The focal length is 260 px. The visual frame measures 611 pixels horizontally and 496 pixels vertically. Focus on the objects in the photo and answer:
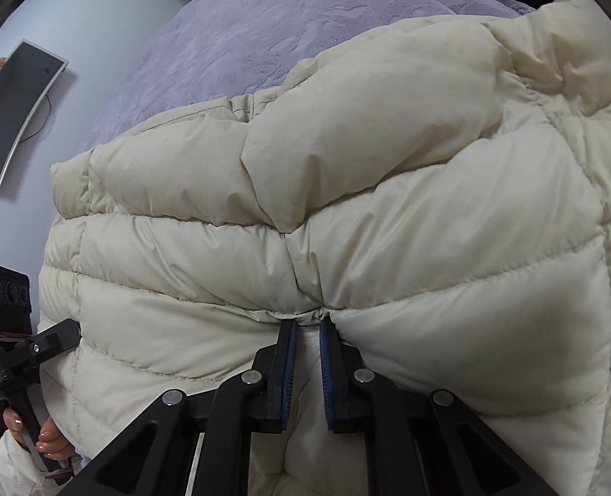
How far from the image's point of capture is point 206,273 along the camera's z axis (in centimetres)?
10.8

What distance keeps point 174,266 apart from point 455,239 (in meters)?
0.116

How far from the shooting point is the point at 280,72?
15.2 cm

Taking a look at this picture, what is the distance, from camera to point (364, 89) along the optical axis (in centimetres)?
8.0

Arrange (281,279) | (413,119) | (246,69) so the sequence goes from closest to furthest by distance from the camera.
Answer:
(413,119), (281,279), (246,69)

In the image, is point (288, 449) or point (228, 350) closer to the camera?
point (288, 449)

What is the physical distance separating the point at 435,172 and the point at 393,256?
0.033m

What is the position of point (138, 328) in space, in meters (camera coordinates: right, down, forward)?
(-0.090, 0.042, 0.114)

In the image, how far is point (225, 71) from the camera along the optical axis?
18.7cm

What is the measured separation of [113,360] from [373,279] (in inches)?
6.16

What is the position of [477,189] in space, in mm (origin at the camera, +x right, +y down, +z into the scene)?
(53, -19, 67)

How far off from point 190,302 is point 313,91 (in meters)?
0.109

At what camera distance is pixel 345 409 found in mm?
62

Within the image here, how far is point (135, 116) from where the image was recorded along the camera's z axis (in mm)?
275

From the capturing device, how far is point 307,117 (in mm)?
89

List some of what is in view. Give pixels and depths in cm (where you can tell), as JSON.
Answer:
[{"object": "monitor", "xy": [11, 105]}, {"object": "jacket", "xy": [399, 185], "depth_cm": 8.2}, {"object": "bedspread", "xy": [251, 38]}]

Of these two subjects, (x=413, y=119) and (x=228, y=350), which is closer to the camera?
(x=413, y=119)

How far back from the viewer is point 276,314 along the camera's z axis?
0.345 feet
